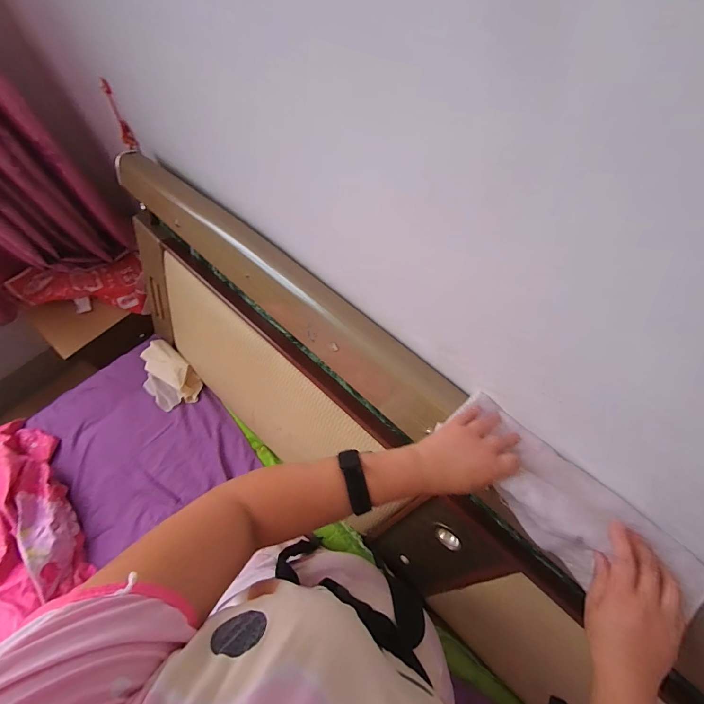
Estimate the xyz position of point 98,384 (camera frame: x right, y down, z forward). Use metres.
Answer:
(-0.739, 0.096, 1.041)

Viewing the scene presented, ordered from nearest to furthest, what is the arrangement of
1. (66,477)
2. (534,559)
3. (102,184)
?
(534,559) → (66,477) → (102,184)

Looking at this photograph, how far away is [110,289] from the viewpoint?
3.760 feet

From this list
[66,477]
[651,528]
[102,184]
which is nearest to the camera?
[651,528]

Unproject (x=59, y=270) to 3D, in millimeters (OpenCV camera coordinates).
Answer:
(-896, -250, 1097)

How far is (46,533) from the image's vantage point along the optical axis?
81.0 centimetres

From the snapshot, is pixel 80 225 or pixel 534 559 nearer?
pixel 534 559

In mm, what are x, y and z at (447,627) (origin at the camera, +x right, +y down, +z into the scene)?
(224, 644, 836)

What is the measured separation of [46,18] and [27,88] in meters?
0.149

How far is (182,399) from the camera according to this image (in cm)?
98.5

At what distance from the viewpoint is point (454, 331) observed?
0.710m

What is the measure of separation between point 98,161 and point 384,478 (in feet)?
4.048

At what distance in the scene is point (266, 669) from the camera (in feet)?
0.669

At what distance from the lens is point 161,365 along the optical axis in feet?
3.255

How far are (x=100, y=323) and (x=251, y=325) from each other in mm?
781

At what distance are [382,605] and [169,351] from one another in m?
0.870

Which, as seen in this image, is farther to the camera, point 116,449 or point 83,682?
point 116,449

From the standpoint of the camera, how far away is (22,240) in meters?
0.999

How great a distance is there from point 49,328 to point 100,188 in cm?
49.6

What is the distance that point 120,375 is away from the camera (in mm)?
1034

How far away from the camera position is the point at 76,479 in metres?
0.898

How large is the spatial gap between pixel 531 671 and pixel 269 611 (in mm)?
761

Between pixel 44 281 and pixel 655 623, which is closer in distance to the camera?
pixel 655 623
